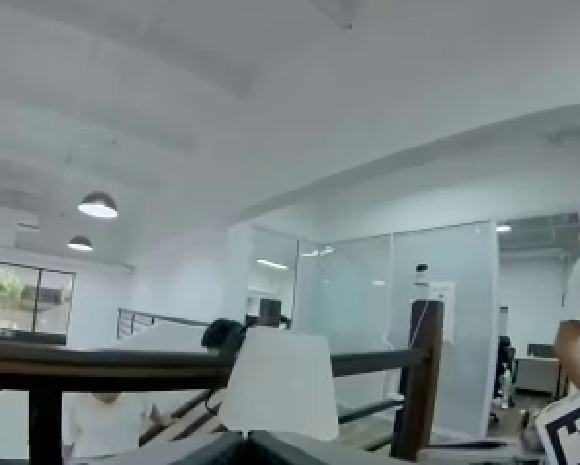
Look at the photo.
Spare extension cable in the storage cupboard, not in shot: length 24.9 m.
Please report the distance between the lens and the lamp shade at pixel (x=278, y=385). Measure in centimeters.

43

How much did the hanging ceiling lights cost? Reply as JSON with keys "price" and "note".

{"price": null, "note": "can't tell the price from a photo"}

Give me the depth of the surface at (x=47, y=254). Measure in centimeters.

484

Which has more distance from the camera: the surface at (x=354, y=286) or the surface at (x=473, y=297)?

surface at (x=354, y=286)

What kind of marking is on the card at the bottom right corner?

bold black shapes on white

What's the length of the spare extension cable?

24.9 m

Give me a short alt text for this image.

Office interior with railing and glass partitions

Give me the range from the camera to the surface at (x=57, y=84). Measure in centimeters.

287

